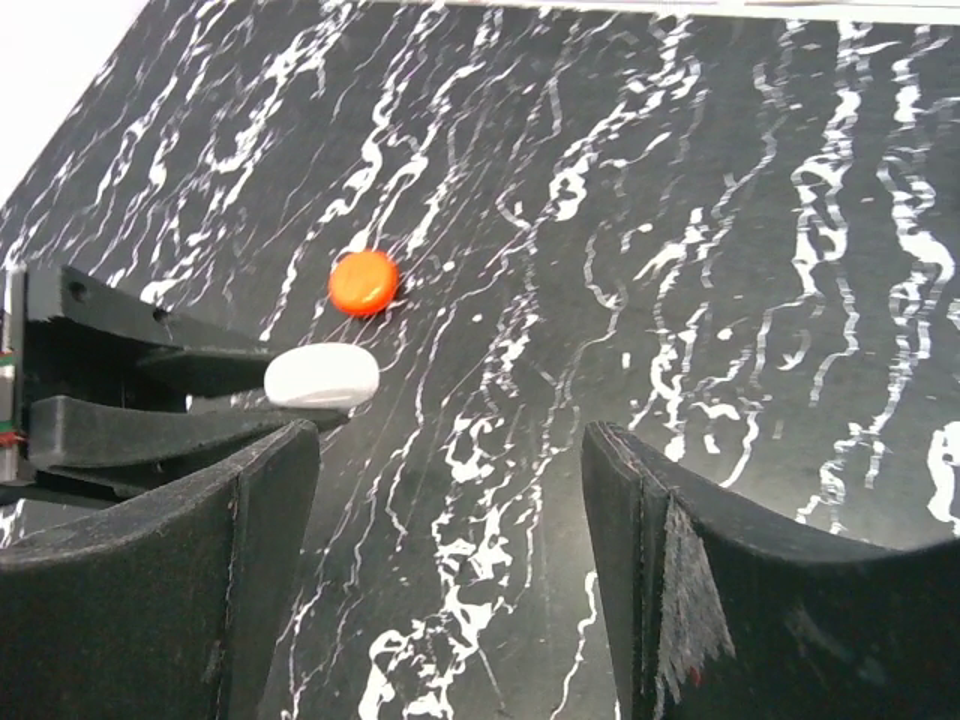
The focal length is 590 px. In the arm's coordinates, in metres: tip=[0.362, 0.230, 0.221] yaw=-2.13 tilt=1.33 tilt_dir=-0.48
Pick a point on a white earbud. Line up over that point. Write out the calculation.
White earbud: at (335, 375)
Going straight down, the gripper lands at: (569, 543)
Offset right in the picture: about -0.074 m
Offset up in the picture: about 0.053 m
Picture right, in the arm's axes = (cos(yaw), sin(yaw)) = (cos(-2.13), sin(-2.13)) = (-0.531, -0.848)
Picture up, in the arm's axes = (-sin(yaw), cos(yaw)) = (0.848, -0.531)
Move = offset right * picture right + offset up * picture up = -0.074 * (-0.531, -0.848) + 0.053 * (0.848, -0.531) = (0.084, 0.035) m
New position = tip + move = (0.362, 0.230) + (0.084, 0.035) = (0.446, 0.265) m
Distance to move = sqrt(0.084^2 + 0.035^2) = 0.091 m
Lined up already (within 0.02 m)? 0.091 >= 0.02, so no
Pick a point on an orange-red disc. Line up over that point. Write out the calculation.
Orange-red disc: at (365, 278)
Going straight down, the gripper lands at: (569, 543)
Offset right in the picture: about -0.124 m
Offset up in the picture: about 0.179 m
Picture right, in the arm's axes = (cos(yaw), sin(yaw)) = (cos(-2.13), sin(-2.13)) = (-0.531, -0.848)
Picture up, in the arm's axes = (-sin(yaw), cos(yaw)) = (0.848, -0.531)
Move = offset right * picture right + offset up * picture up = -0.124 * (-0.531, -0.848) + 0.179 * (0.848, -0.531) = (0.218, 0.010) m
New position = tip + move = (0.362, 0.230) + (0.218, 0.010) = (0.580, 0.240) m
Distance to move = sqrt(0.218^2 + 0.010^2) = 0.218 m
Lined up already (within 0.02 m)? 0.218 >= 0.02, so no
